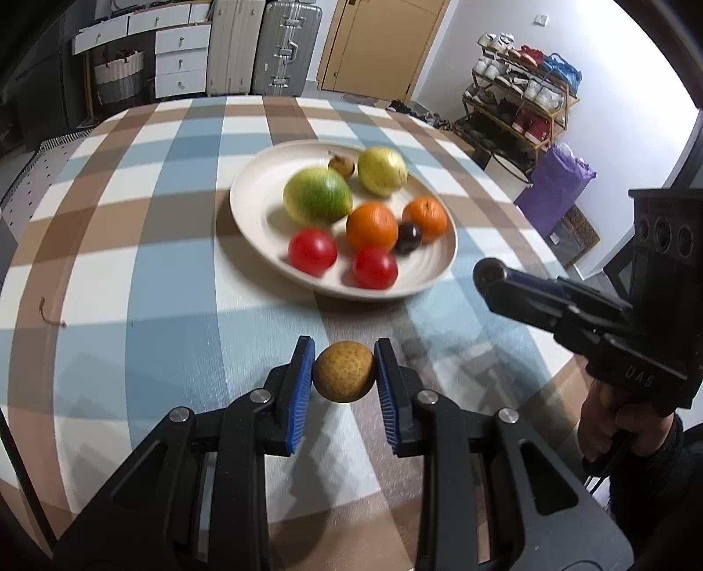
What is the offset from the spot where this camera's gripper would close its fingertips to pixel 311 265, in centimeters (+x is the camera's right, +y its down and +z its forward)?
(-2.0, -4.1, 4.0)

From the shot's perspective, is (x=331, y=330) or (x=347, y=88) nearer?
(x=331, y=330)

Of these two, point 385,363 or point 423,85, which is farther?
point 423,85

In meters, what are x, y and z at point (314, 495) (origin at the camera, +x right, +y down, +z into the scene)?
(-0.015, 0.115, 0.105)

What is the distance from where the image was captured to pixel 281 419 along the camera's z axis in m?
0.073

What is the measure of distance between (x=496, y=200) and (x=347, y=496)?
439mm

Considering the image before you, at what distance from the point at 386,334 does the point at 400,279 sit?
0.047 meters

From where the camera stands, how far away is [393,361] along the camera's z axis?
0.106 m

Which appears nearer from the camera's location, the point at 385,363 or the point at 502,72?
the point at 385,363

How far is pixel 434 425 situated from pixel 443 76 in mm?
2674

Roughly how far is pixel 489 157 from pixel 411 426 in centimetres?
168.9

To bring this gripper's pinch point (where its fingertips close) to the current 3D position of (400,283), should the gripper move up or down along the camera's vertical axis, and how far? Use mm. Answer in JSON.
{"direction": "up", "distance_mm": 28}

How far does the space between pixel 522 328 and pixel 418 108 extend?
8.549ft

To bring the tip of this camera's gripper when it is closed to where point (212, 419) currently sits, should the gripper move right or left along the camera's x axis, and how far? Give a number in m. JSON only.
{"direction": "left", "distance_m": 0.042}

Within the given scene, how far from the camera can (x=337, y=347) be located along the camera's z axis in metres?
0.117

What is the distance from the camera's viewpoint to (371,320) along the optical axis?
18.3cm

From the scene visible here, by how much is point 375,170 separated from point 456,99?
225.7 cm

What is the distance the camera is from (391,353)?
0.112 meters

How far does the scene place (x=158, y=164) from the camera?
227 millimetres

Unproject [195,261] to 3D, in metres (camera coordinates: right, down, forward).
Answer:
(-0.106, -0.010, 0.173)

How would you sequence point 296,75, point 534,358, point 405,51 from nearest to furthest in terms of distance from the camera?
point 534,358, point 296,75, point 405,51

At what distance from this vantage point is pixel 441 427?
0.065 meters

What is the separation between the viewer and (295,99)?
428mm

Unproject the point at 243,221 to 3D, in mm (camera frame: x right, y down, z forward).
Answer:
(-72, -38, 181)

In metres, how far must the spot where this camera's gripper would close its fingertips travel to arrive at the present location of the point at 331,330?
0.041

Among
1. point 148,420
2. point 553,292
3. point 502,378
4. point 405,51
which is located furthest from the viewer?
point 405,51

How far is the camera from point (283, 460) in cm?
11.4
